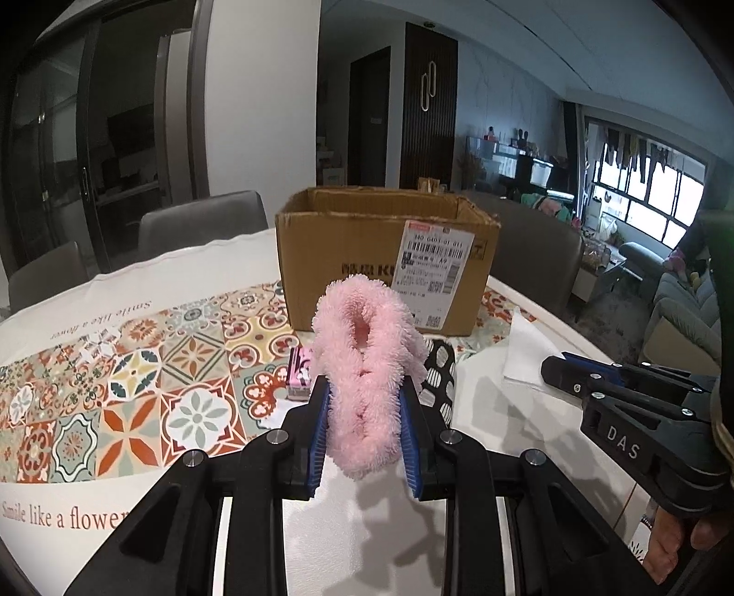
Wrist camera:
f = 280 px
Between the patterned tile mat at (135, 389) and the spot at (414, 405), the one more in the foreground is the spot at (414, 405).
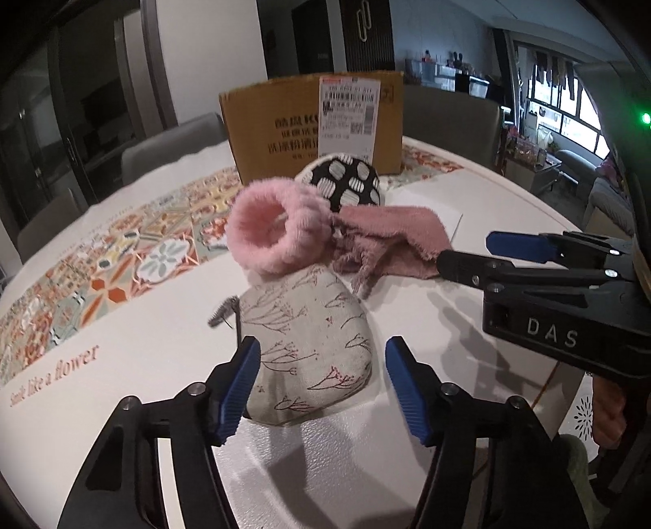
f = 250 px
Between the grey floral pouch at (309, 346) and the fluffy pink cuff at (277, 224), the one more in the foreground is the grey floral pouch.
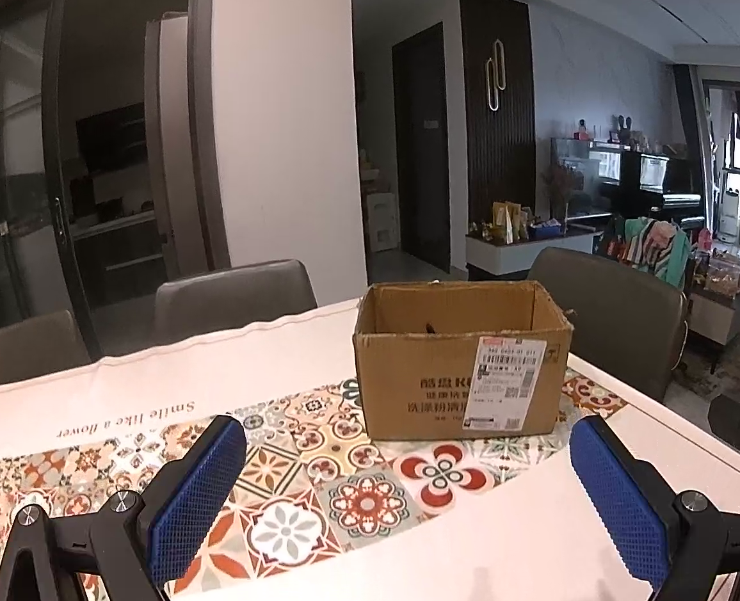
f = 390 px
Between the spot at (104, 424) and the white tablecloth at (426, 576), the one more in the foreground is the white tablecloth at (426, 576).
